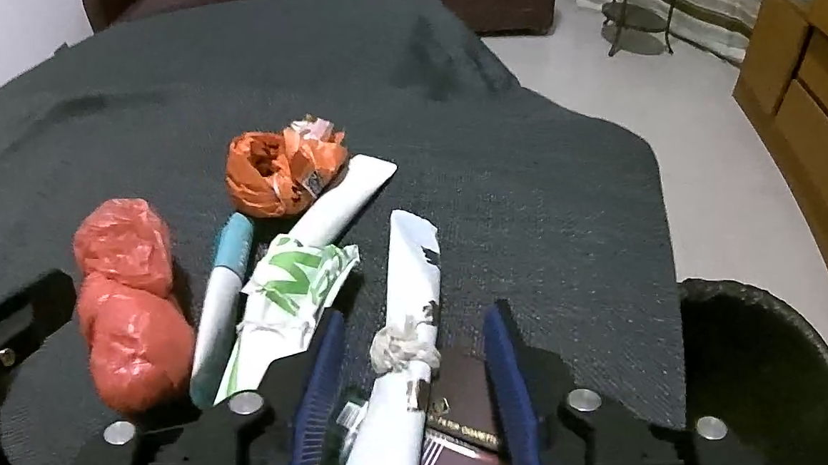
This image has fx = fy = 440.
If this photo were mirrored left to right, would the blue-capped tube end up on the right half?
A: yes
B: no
A
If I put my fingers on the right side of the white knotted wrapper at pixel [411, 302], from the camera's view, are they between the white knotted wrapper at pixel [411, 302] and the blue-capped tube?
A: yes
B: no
B
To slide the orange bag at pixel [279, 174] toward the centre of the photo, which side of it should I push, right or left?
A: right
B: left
B
